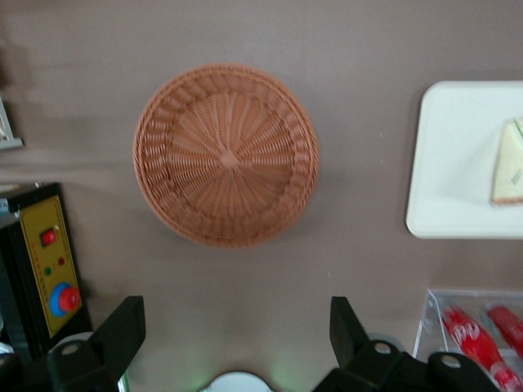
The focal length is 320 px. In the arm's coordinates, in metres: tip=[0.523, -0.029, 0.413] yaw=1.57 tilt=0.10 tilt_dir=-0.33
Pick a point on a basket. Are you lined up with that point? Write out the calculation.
Basket: at (225, 143)
Spot straight below the gripper: (262, 171)
Offset right in the picture ≈ -0.062 m
Offset up in the picture ≈ 0.048 m
Picture right, in the arm's axes = (cos(yaw), sin(yaw)) = (cos(1.57), sin(1.57)) = (0.001, 1.000)
Picture up, in the arm's axes = (-sin(yaw), cos(yaw)) = (-1.000, 0.001)
Move = offset right × picture right + offset up × picture up = -0.062 × (0.001, 1.000) + 0.048 × (-1.000, 0.001) = (-0.048, -0.062) m
New position = tip + move = (0.523, -0.029) + (-0.048, -0.062) = (0.475, -0.091) m
Length of the move = √((-0.048)² + (-0.062)²) = 0.078 m
Lined up (within 0.02 m)? 0.078 ≥ 0.02, so no
